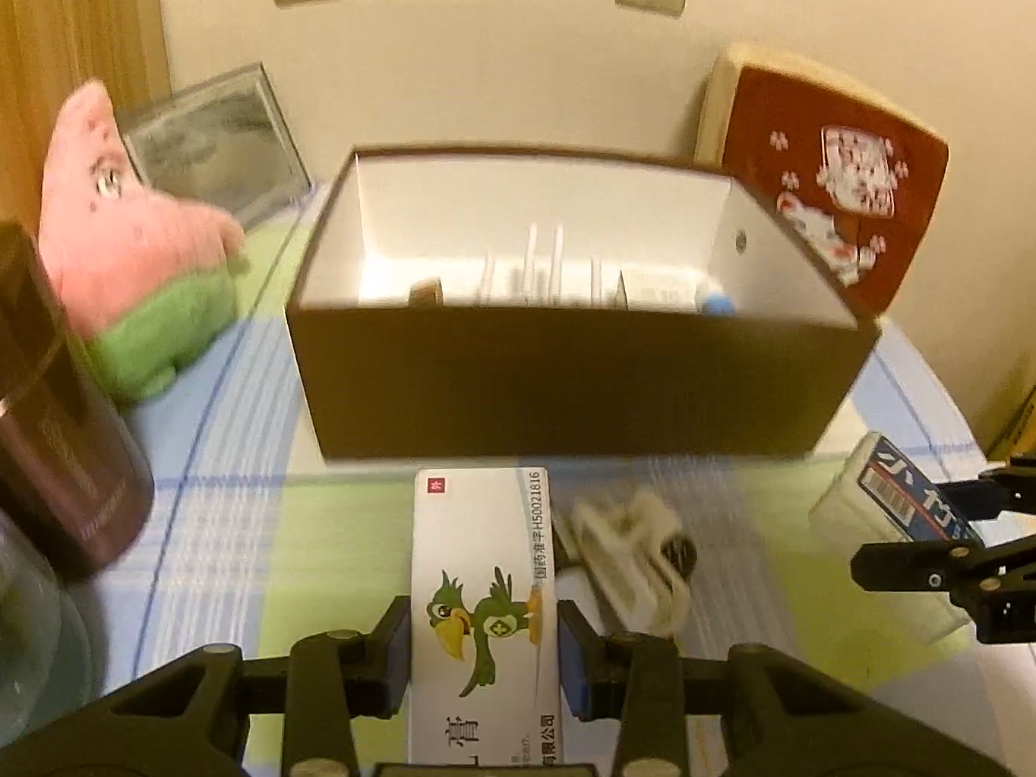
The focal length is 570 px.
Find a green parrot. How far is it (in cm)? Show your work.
Position in the image: (482, 597)
Edge pixels: (439, 640), (540, 597)
Span in pixels = √((540 − 439)² + (640 − 597)²) = 110 px
Actual span ≈ 2.8 cm
Depth = focal length × actual span ÷ span in pixels = 570 × 2.8 ÷ 110 = 14.5 cm
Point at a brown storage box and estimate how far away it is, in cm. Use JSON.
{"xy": [576, 386], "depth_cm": 30.2}
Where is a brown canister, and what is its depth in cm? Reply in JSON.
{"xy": [24, 401], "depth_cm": 19.8}
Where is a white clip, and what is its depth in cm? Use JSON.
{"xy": [627, 553], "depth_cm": 25.4}
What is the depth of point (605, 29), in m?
0.490
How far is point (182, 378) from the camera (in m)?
0.391
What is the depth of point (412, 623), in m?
0.137
